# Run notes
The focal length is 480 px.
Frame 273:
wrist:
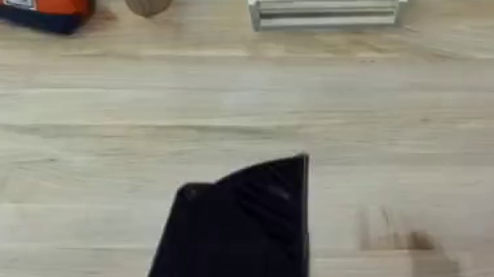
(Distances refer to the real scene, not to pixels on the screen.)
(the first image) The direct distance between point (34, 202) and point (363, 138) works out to 0.36 m.
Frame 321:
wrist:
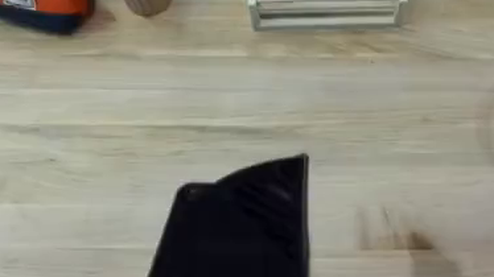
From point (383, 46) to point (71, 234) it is 0.41 m.
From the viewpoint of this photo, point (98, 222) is 0.54 m away.
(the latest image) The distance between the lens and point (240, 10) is 0.62 m.
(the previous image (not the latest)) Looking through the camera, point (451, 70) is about 0.55 m away.
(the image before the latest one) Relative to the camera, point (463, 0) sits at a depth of 0.58 m.
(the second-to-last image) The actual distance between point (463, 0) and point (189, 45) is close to 0.35 m.
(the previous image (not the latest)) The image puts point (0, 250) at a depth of 0.54 m.
